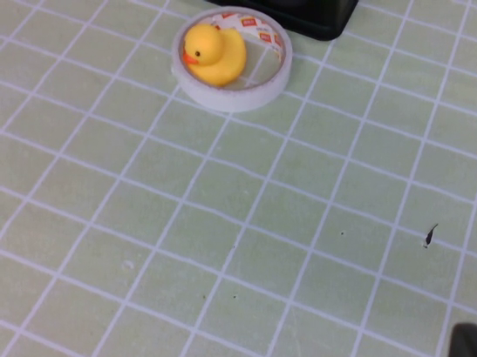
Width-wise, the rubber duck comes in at 5.0 cm.
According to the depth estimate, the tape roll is 40.0 cm from the camera.
